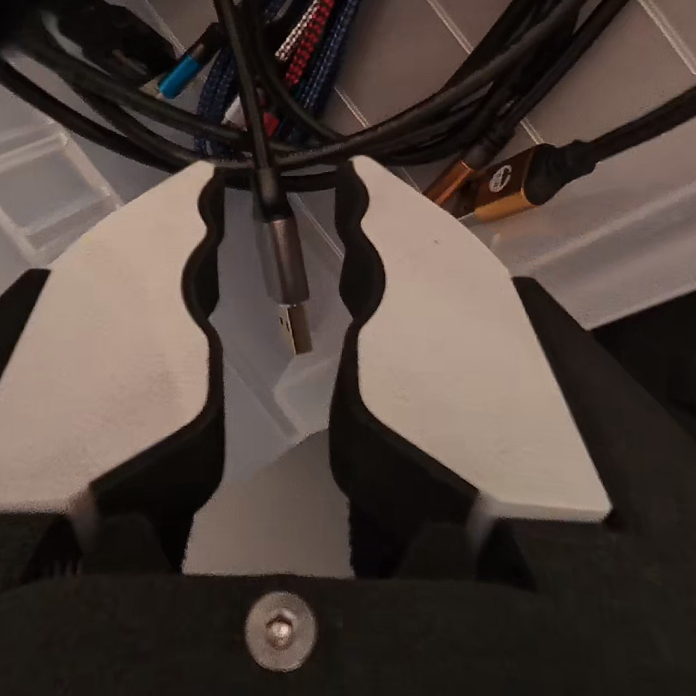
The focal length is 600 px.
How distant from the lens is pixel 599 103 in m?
0.137

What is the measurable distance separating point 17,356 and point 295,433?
9.7 centimetres

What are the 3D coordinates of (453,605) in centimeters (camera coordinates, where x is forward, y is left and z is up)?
(5.9, -0.8, -2.0)

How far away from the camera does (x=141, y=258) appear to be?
0.304 feet

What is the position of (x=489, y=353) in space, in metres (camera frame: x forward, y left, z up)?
(0.085, -0.018, 0.001)

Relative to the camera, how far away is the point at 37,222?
0.131 metres

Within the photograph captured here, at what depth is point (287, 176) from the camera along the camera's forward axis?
160mm

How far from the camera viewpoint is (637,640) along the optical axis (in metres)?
0.063

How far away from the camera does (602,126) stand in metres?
0.139

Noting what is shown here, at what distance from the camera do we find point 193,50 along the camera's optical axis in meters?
0.138

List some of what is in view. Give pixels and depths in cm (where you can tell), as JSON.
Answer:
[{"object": "thin black cable", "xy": [230, 33]}, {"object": "gold plug", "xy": [495, 181], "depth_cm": 14.2}, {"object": "grey USB plug", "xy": [287, 274], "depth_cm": 13.5}]

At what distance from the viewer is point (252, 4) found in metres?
0.122
